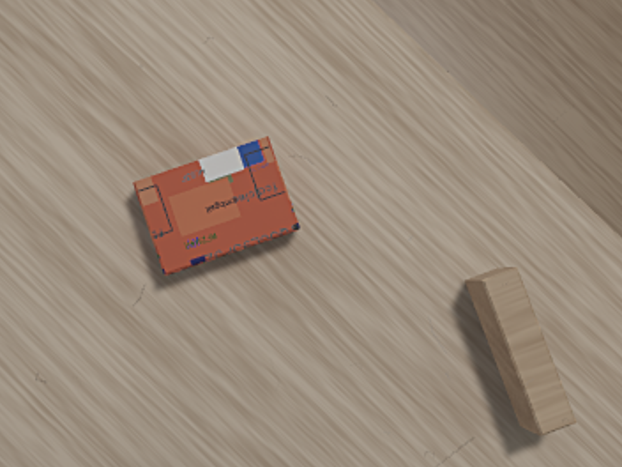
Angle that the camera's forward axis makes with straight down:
6°
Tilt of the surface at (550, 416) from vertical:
90°
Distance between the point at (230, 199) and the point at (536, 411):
13.9 cm
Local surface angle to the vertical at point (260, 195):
90°
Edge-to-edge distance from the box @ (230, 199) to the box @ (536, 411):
7.0 cm
